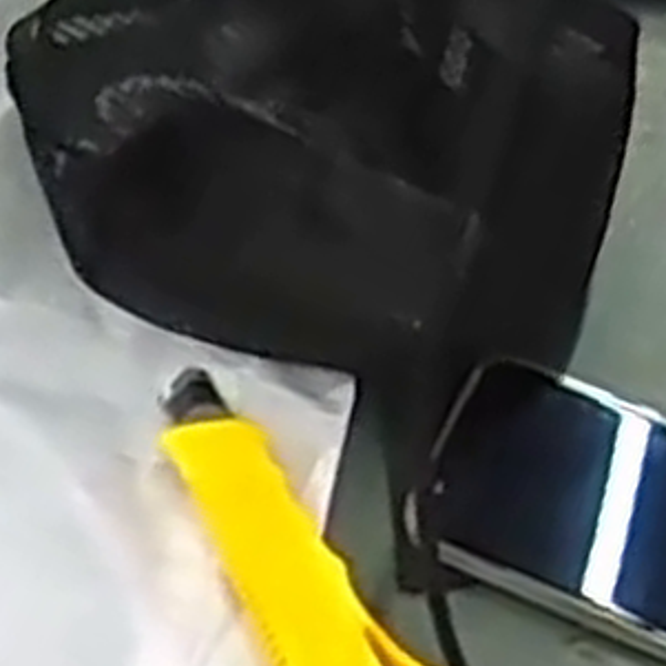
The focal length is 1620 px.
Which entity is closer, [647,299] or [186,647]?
[186,647]

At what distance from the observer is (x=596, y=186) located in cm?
56.1

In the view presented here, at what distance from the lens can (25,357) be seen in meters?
0.583

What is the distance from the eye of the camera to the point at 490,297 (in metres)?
0.564

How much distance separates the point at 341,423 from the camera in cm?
56.8

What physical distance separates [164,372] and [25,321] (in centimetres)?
5.3

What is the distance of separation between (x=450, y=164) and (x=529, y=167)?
0.030m

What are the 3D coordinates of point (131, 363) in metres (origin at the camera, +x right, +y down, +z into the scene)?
(-0.071, 0.010, 0.588)

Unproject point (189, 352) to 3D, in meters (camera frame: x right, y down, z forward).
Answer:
(-0.051, 0.007, 0.585)

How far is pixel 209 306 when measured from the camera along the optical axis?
0.572m

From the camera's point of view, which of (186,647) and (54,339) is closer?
(186,647)

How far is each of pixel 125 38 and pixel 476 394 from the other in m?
0.190

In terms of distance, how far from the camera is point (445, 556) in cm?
54.0

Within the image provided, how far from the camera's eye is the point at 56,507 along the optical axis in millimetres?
550

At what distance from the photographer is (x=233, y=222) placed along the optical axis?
55.5 centimetres

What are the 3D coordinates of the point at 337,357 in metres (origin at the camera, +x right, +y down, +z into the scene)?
(0.002, 0.008, 0.572)

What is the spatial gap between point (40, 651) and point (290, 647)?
0.079 metres

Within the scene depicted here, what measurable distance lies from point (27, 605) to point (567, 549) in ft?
0.570

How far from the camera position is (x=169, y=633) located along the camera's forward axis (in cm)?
52.8

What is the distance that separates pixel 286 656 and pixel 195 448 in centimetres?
7.8
